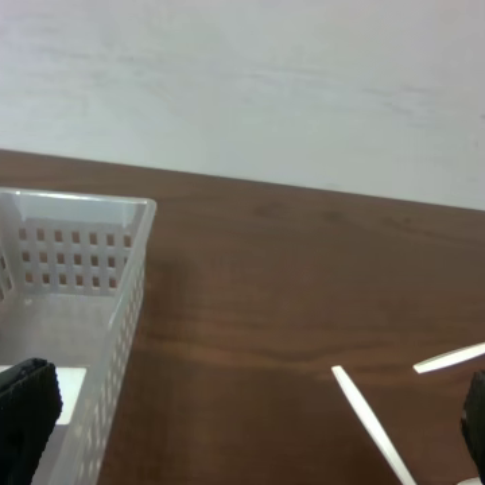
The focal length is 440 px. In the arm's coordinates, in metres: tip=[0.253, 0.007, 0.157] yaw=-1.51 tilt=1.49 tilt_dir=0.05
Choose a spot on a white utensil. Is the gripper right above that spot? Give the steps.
White utensil: pixel (360, 404)
Going straight down, the gripper lands: below the picture
Error right in the picture ~ 0.082 m
Error up in the picture ~ 0.149 m
Picture right, in the arm's axes = (cos(yaw), sin(yaw)) = (cos(-1.51), sin(-1.51)) = (0.061, -0.998)
Picture up, in the arm's axes = (-sin(yaw), cos(yaw)) = (0.998, 0.061)
Move = error right * picture right + error up * picture up = 0.082 * (0.061, -0.998) + 0.149 * (0.998, 0.061) = (0.154, -0.073) m
Goal = tip + move = (0.253, 0.007) + (0.154, -0.073) = (0.407, -0.066) m
Distance to move = sqrt(0.154**2 + (-0.073)**2) = 0.170 m
Lined up (within 0.02 m)? 0.170 >= 0.02, so no
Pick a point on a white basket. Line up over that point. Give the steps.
White basket: pixel (22, 290)
Going straight down, the gripper lands: below the picture
Error right in the picture ~ -0.191 m
Error up in the picture ~ 0.233 m
Picture right, in the arm's axes = (cos(yaw), sin(yaw)) = (cos(-1.51), sin(-1.51)) = (0.061, -0.998)
Picture up, in the arm's axes = (-sin(yaw), cos(yaw)) = (0.998, 0.061)
Move = error right * picture right + error up * picture up = -0.191 * (0.061, -0.998) + 0.233 * (0.998, 0.061) = (0.221, 0.205) m
Goal = tip + move = (0.253, 0.007) + (0.221, 0.205) = (0.474, 0.212) m
Distance to move = sqrt(0.221**2 + 0.205**2) = 0.301 m
Lined up already (within 0.02 m)? 0.301 >= 0.02, so no
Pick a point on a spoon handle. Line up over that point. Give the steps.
Spoon handle: pixel (453, 357)
Going straight down, the gripper lands: below the picture
Error right in the picture ~ 0.173 m
Error up in the picture ~ 0.204 m
Picture right, in the arm's axes = (cos(yaw), sin(yaw)) = (cos(-1.51), sin(-1.51)) = (0.061, -0.998)
Picture up, in the arm's axes = (-sin(yaw), cos(yaw)) = (0.998, 0.061)
Move = error right * picture right + error up * picture up = 0.173 * (0.061, -0.998) + 0.204 * (0.998, 0.061) = (0.214, -0.160) m
Goal = tip + move = (0.253, 0.007) + (0.214, -0.160) = (0.467, -0.153) m
Distance to move = sqrt(0.214**2 + (-0.160)**2) = 0.267 m
Lined up already (within 0.02 m)? 0.267 >= 0.02, so no
